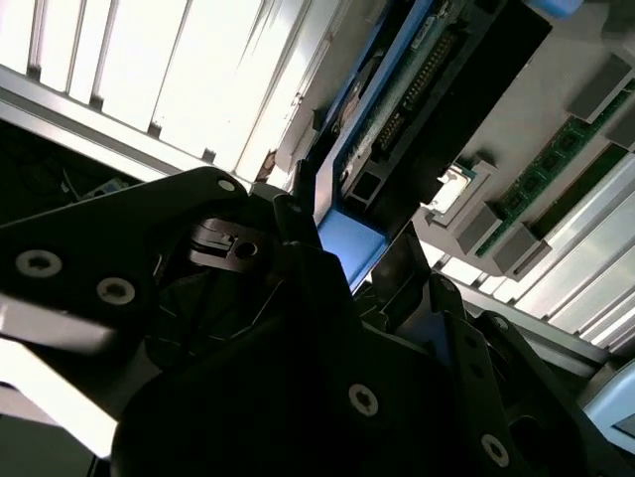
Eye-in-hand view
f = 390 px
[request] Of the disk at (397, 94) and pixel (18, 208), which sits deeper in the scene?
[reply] Pixel (18, 208).
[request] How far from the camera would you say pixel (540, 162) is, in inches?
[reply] 10.1 inches.
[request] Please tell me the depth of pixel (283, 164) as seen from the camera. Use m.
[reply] 0.270 metres.
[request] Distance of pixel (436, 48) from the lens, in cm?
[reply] 10.1 centimetres.
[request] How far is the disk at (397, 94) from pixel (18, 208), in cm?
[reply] 143.6 centimetres.
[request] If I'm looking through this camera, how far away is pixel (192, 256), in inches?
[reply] 4.0 inches.
